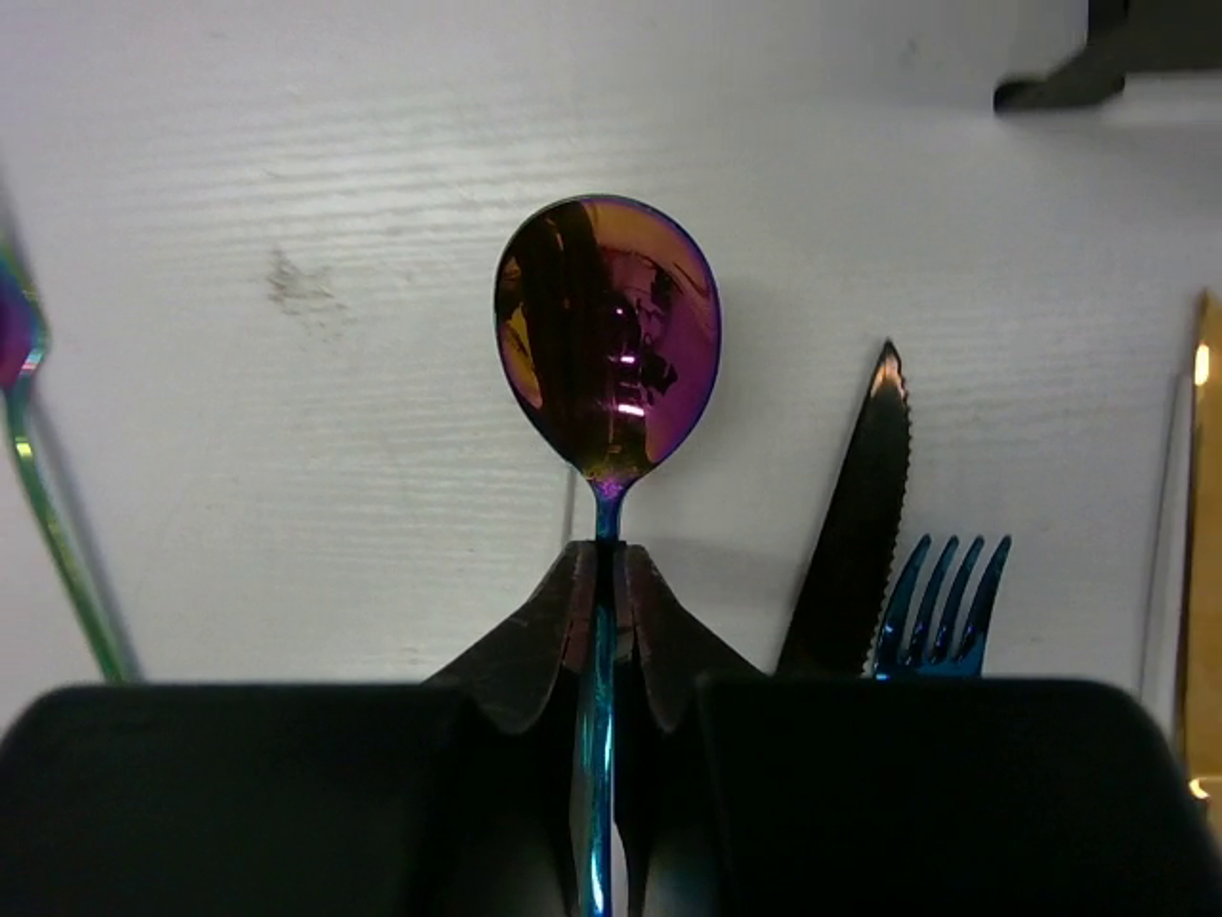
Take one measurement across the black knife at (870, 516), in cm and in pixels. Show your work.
True size ≈ 1.5 cm
Opposite edges: (830, 505), (898, 525)
Size in pixels = √((898 − 830)² + (525 − 505)²) = 71 px
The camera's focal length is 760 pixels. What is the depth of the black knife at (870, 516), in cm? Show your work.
Depth = focal length × true size / size in pixels = 760 × 1.5 / 71 = 16.1 cm
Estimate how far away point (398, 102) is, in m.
0.16
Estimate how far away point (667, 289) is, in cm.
12.4
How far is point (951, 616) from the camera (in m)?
0.17
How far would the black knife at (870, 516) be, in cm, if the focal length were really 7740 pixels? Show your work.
Depth = focal length × true size / size in pixels = 7740 × 1.5 / 71 = 163.5 cm
